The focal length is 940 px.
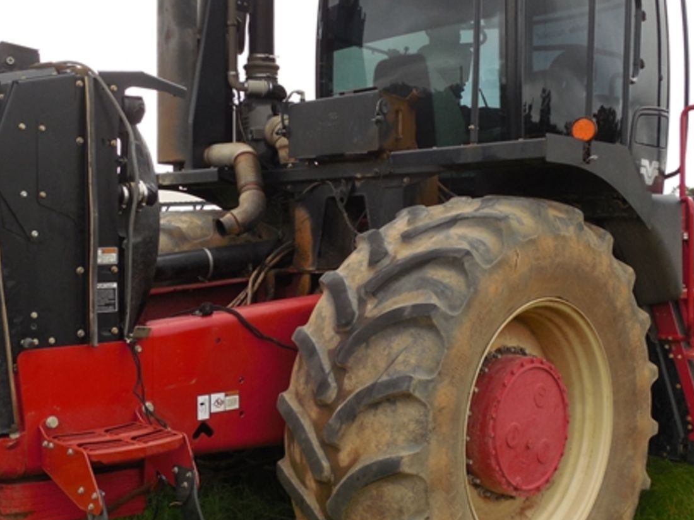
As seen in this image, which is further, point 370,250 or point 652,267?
point 652,267

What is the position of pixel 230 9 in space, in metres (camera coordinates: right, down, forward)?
(-0.50, -1.08, 4.10)

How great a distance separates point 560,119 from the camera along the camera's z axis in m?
3.78

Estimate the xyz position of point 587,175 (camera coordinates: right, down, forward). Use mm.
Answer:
(914, -320, 3592)

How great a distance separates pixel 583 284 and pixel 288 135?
1.33m

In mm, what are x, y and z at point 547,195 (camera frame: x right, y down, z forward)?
(800, -258, 3766)

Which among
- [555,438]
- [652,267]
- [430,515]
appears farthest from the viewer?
[652,267]

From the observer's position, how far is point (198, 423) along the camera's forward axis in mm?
2952

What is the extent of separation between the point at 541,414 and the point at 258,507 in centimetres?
138

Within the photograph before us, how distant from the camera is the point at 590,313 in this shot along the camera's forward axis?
10.9 feet

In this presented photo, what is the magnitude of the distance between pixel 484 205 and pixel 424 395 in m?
0.76

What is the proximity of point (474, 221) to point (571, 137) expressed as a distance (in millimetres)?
630

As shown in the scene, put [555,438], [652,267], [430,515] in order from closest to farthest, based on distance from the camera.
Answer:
[430,515] → [555,438] → [652,267]

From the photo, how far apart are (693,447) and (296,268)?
1.80 m

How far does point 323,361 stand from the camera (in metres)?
2.68

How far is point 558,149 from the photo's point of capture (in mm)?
3238

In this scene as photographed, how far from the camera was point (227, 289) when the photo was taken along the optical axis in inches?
161

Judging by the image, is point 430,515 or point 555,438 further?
point 555,438

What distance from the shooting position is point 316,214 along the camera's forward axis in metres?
3.99

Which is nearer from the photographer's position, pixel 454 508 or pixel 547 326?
pixel 454 508

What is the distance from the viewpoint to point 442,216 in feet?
9.70

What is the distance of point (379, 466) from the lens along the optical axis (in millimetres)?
2547

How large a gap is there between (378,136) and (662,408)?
1.74 metres
